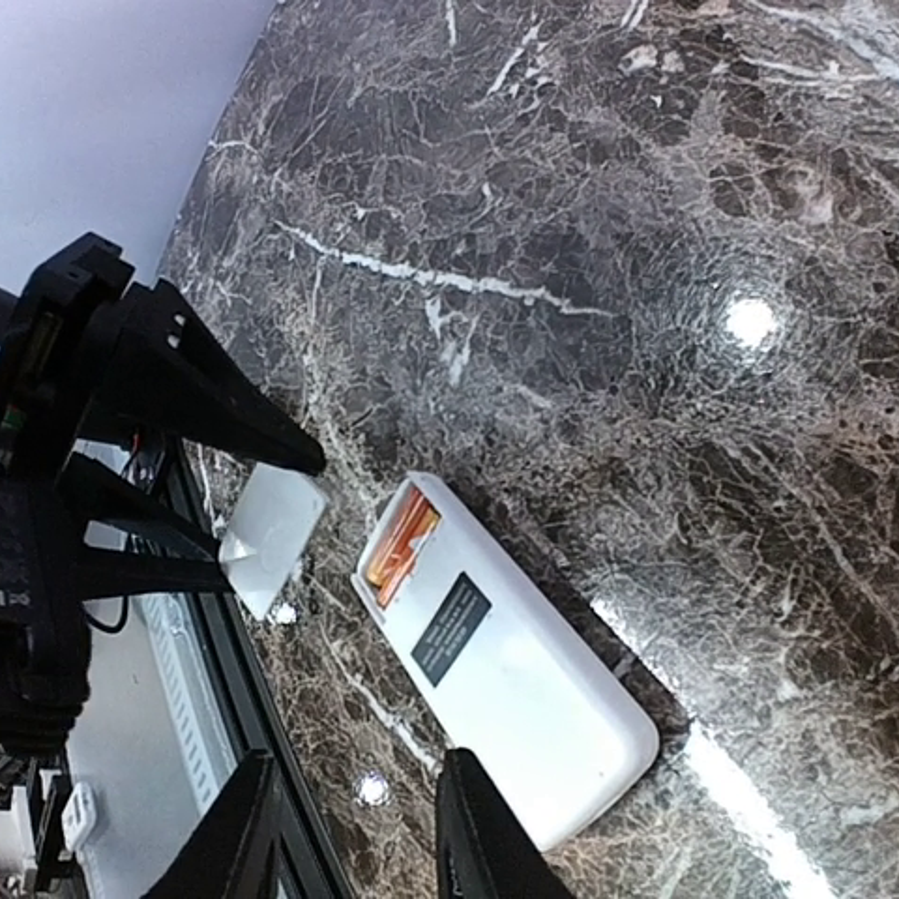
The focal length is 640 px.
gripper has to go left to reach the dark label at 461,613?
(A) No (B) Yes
A
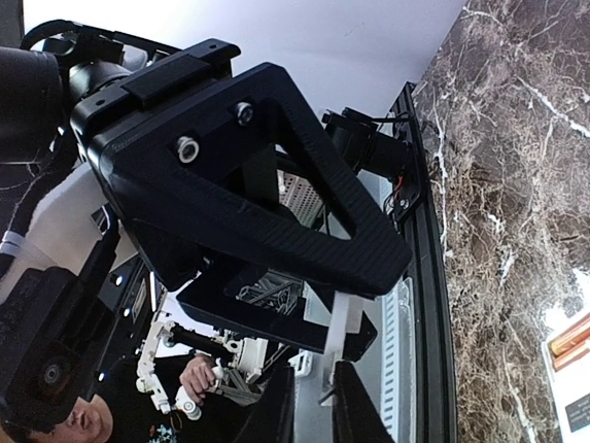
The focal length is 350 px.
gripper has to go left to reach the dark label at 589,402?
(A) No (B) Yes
A
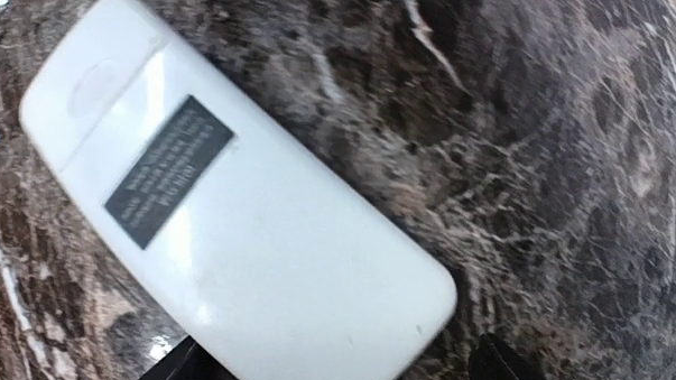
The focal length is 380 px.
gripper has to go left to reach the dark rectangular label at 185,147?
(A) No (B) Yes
B
